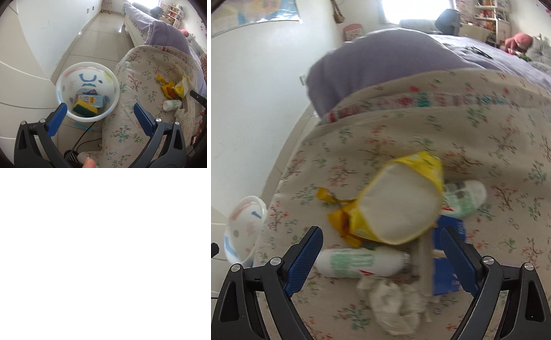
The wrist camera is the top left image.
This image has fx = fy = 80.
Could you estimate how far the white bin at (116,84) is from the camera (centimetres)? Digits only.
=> 23.7
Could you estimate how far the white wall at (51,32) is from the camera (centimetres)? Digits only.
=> 34.8
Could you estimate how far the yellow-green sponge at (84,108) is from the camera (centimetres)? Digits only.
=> 27.6
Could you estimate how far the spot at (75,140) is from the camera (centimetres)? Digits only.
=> 37.0
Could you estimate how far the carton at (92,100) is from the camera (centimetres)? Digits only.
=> 32.5
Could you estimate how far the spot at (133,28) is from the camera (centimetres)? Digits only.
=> 82.4
